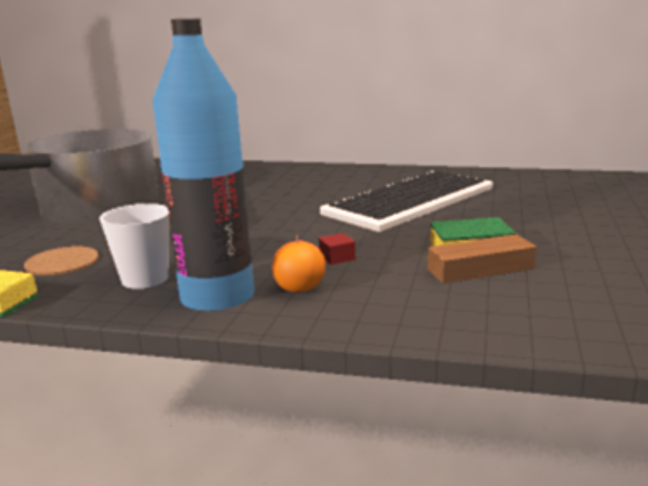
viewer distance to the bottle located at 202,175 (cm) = 69
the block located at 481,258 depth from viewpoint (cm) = 78
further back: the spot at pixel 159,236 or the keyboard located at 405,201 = keyboard located at 405,201
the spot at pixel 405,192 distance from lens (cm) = 109
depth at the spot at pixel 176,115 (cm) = 66
